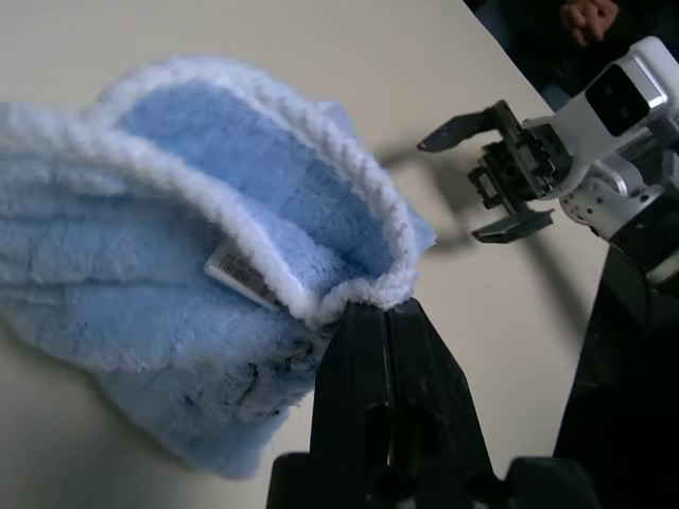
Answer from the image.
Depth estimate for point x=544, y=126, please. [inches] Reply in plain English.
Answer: The distance between the lens and point x=544, y=126 is 12.3 in.
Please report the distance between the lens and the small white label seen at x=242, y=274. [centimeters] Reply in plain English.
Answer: The camera is separated from the small white label seen at x=242, y=274 by 11.6 cm.
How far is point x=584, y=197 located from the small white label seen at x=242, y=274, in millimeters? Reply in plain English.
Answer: From point x=584, y=197 to the small white label seen at x=242, y=274 it is 332 mm.
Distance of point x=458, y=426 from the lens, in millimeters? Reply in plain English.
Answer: From the viewpoint of this photo, point x=458, y=426 is 73 mm away.
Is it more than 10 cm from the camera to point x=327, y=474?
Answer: no
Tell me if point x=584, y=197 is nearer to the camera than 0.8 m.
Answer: yes
